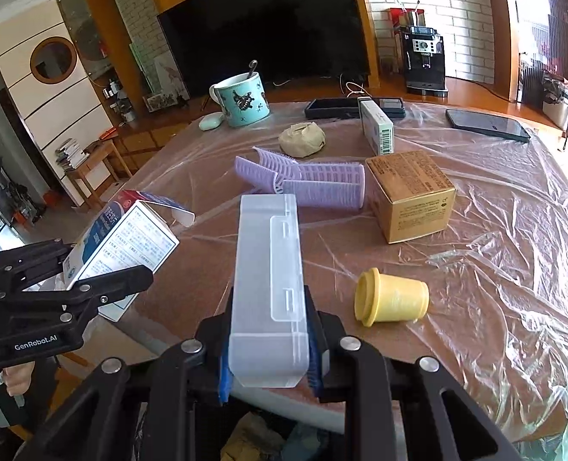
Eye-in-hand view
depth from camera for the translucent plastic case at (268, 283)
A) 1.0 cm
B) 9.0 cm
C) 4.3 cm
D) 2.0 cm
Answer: B
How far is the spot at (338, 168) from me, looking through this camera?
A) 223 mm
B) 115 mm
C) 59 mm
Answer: A
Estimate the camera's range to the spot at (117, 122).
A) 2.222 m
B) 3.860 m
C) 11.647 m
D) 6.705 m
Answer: A
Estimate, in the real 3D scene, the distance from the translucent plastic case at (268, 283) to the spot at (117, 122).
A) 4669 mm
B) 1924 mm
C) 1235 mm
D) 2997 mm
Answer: D
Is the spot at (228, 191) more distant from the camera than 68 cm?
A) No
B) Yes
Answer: A
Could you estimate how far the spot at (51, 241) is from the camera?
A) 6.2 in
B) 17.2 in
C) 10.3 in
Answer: A
